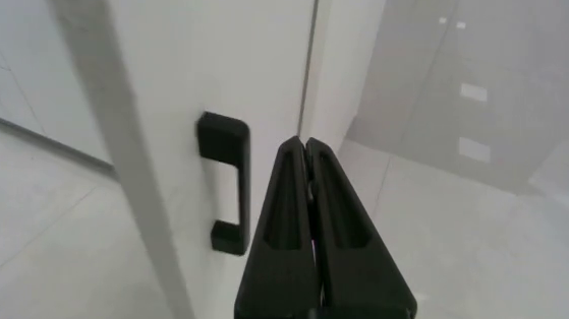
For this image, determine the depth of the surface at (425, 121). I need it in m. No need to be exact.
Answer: Its depth is about 1.07 m.
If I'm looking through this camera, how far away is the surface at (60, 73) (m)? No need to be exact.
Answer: Approximately 0.75 m.
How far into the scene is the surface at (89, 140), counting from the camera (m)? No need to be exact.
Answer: It's 0.92 m away.
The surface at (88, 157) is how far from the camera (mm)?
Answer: Approximately 1014 mm.
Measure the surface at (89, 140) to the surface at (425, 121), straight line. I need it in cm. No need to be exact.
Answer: 103 cm or so.
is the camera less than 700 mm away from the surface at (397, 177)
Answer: no
